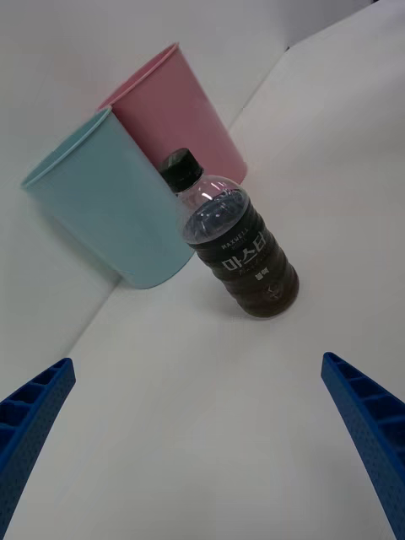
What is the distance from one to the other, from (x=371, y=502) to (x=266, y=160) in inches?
19.47

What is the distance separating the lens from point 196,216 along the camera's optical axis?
274 mm

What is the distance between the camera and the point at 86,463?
0.36m

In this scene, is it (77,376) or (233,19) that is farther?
(233,19)

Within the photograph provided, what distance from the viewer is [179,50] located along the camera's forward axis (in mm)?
468

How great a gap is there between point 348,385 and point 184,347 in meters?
0.28

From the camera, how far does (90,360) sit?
48.7 cm

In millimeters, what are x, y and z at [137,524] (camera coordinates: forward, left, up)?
(278, 54, -214)

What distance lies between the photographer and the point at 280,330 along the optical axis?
32.0cm

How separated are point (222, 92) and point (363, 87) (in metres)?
0.32

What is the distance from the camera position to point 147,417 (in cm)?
35.2

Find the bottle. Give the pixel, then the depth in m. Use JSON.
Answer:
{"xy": [236, 249], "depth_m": 0.280}

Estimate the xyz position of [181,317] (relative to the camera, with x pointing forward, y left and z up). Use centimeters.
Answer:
(42.8, 2.5, -5.9)

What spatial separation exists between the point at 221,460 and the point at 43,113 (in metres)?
0.52

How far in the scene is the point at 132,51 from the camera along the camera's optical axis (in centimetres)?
58.6

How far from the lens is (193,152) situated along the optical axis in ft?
1.67

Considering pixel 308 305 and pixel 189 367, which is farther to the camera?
pixel 189 367

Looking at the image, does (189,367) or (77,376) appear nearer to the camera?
(189,367)
